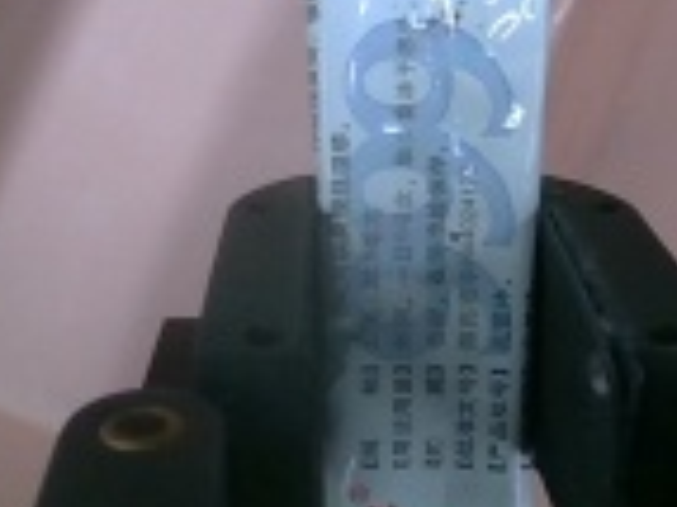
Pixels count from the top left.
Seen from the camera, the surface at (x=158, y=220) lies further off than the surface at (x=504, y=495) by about 16.5cm.
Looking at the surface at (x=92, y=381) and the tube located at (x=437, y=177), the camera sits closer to the tube located at (x=437, y=177).
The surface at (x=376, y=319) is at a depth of 9.7cm.
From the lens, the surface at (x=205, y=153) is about 26.8cm away.
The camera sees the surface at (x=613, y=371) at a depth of 7.7cm.
